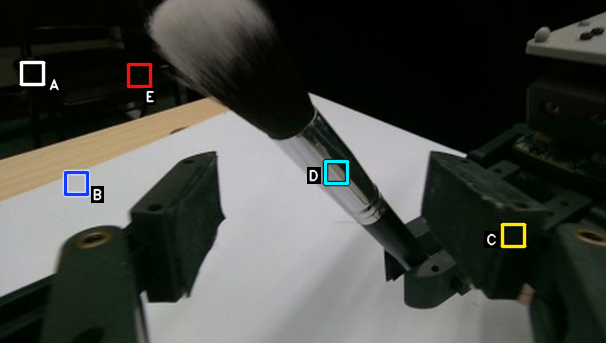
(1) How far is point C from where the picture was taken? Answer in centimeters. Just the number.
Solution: 6.8
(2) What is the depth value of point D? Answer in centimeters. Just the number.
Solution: 8.6
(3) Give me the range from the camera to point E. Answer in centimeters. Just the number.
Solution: 112.1
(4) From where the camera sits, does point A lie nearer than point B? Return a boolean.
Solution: False
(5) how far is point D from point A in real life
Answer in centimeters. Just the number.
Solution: 117.6
